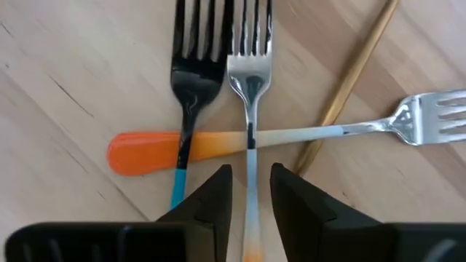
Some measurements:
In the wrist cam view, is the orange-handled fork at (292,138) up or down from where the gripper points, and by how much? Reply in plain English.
Estimate: 0.5 in up.
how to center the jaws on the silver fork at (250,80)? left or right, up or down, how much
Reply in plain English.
Translate 0.1 in to the left and 1.5 in up.
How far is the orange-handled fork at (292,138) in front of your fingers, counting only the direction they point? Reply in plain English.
I'd say 0.4 in.
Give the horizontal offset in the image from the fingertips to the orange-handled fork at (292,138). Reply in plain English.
0.7 in to the right or so.
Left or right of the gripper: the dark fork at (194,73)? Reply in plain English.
Left!
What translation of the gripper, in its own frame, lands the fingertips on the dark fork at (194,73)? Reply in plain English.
The fingertips will meet the dark fork at (194,73) after a gripper-frame move of 1.1 in to the left, 1.7 in up and 0.8 in forward.
